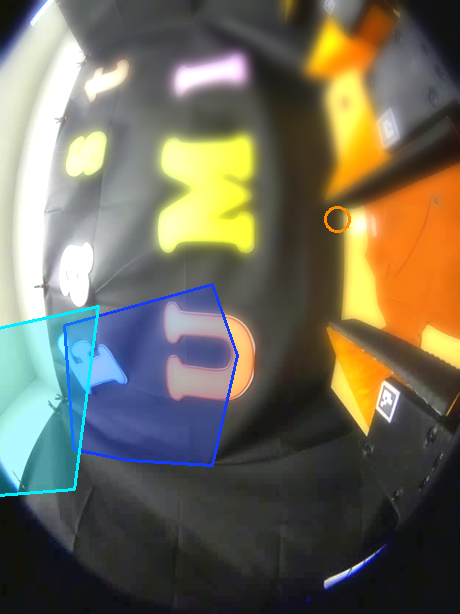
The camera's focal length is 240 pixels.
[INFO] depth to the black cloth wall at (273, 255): 62.1 centimeters
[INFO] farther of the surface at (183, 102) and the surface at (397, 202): The surface at (183, 102)
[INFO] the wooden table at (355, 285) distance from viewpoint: 60.9 centimeters
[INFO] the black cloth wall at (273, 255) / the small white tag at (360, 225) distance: 30.8 centimeters
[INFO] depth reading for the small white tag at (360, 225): 53.8 centimeters
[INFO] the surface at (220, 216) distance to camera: 61.1 centimeters
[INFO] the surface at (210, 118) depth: 54.4 centimeters
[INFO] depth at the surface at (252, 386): 69.5 centimeters
